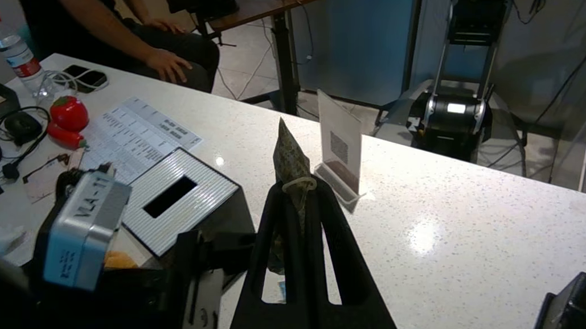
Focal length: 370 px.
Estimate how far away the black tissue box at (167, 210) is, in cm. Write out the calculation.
Physical size ≈ 14.2 cm
Endpoints: (126, 228), (235, 182)
Apparent size = sqrt((235 - 126)^2 + (228 - 182)^2) = 118 px
Depth = focal length * physical size / apparent size = 370 * 14.2 / 118 = 44.5 cm
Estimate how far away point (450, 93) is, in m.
1.338
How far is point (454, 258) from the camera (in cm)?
51.2
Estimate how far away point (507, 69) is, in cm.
153.2
